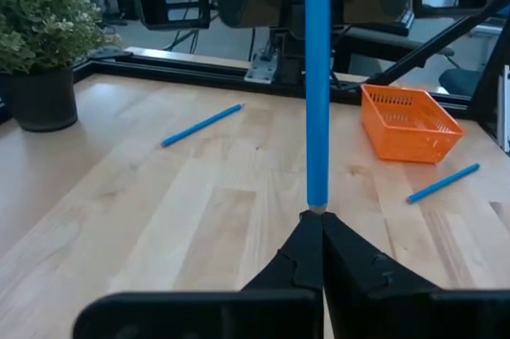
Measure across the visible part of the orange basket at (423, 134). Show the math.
Real span ≈ 14.1 cm
Edge pixels: (361, 120), (461, 129)
Span in the image = sqrt((461 - 361)^2 + (129 - 120)^2) = 100 px
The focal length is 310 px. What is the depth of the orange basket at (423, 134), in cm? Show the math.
Depth = focal length * real span / span in the image = 310 * 14.1 / 100 = 43.7 cm
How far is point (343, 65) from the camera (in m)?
0.894
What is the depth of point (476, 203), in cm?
37.5
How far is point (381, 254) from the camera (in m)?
0.074
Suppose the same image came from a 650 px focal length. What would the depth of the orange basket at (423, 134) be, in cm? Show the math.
Depth = focal length * real span / span in the image = 650 * 14.1 / 100 = 91.7 cm
